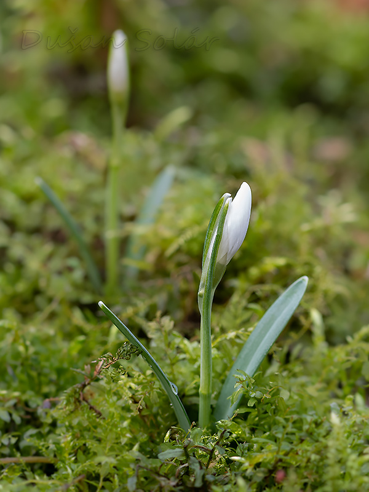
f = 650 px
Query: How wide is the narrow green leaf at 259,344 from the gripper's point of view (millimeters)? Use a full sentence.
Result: The width of the narrow green leaf at 259,344 is 6 mm.
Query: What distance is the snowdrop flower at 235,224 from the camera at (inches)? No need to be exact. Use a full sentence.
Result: Relative to the camera, the snowdrop flower at 235,224 sits at a depth of 6 in.
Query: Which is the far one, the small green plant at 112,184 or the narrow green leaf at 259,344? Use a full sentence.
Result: For the small green plant at 112,184 versus the narrow green leaf at 259,344, the deeper object is the small green plant.
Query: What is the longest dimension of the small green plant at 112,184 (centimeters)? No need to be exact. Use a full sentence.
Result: The longest side of the small green plant at 112,184 is approximately 10 cm.
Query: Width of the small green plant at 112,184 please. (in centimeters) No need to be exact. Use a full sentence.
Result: Edge to edge, the small green plant at 112,184 spans 5 cm.
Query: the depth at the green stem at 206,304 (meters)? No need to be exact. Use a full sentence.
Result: The estimated depth of the green stem at 206,304 from the camera is 0.17 m.
